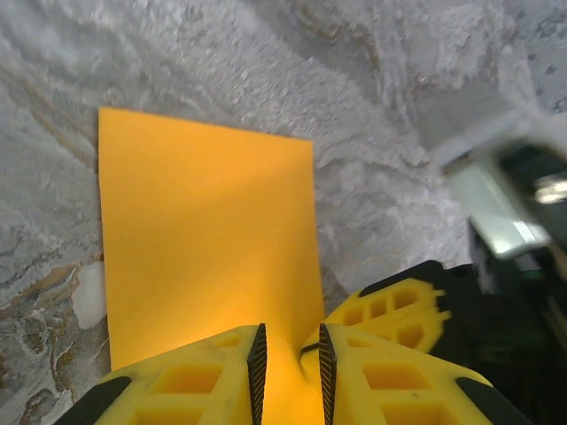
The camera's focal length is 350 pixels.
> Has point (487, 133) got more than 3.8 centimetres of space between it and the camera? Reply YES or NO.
YES.
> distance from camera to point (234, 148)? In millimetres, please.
143 millimetres.
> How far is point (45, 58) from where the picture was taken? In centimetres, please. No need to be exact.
10 centimetres.
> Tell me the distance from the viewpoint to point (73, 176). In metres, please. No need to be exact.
0.10 metres.
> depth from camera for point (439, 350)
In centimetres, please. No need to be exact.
11 centimetres.
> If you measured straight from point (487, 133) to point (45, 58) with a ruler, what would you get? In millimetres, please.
124 millimetres.
